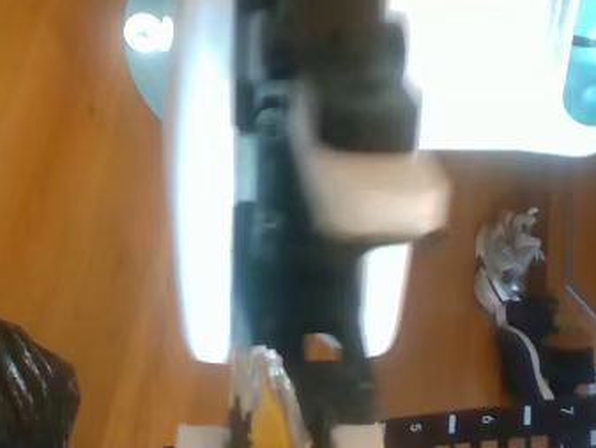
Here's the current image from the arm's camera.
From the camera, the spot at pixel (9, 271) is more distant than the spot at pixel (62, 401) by 1.15 m.
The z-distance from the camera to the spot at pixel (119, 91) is 2.10 m.
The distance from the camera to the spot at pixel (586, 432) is 0.55 m.
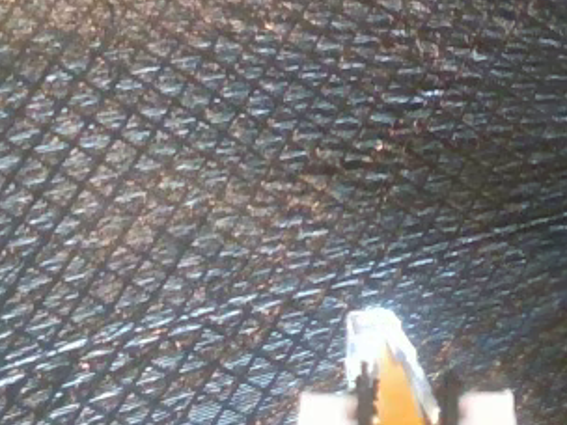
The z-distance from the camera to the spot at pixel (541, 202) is 0.37 m.
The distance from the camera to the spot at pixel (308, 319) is 0.36 m.
